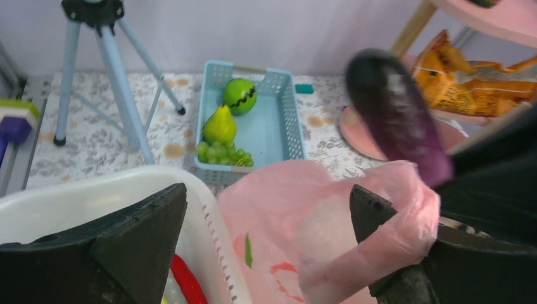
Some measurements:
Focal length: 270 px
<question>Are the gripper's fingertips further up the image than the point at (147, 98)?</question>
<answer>no</answer>
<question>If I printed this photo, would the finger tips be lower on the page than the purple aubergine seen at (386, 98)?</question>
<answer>yes</answer>
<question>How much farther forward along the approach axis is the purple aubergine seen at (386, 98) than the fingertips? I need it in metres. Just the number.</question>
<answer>0.060</answer>
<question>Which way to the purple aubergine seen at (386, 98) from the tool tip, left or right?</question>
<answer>right</answer>
